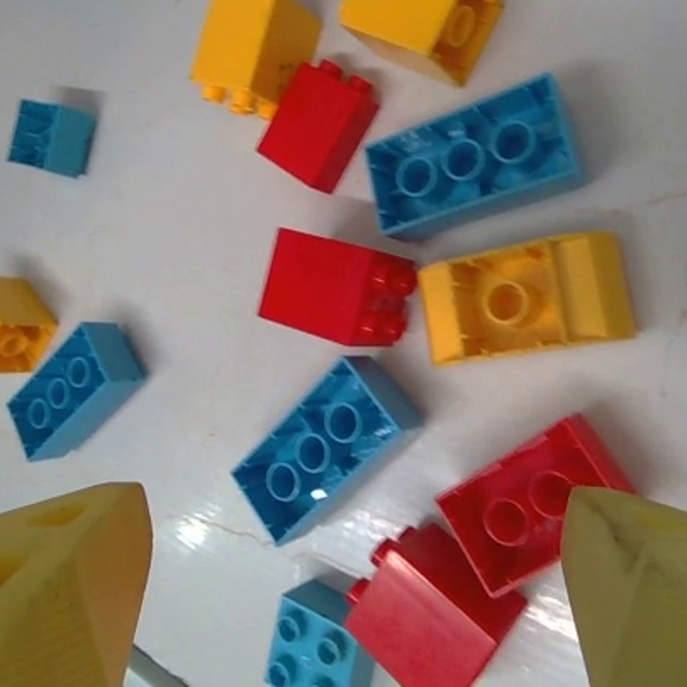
Prompt: If the image is given a quarter turn clockwise, would the small blue lego at (92, 372) end up above or below the blue brick at (492, 156)?
Response: Above

Prompt: A list of the two items meant to run from left to right was accidentally written right to left. Which item heads that mistaken list, the blue brick at (492, 156) or the small blue lego at (92, 372)?
Response: The blue brick

Prompt: Looking from the bottom of the picture upward, is the small blue lego at (92, 372) seen earlier than the blue brick at (492, 156)?
Response: Yes

Prompt: If your eyes travel down the frame, which of the yellow lego at (541, 296) or the blue brick at (492, 156) is the final one they meet?
Response: The yellow lego

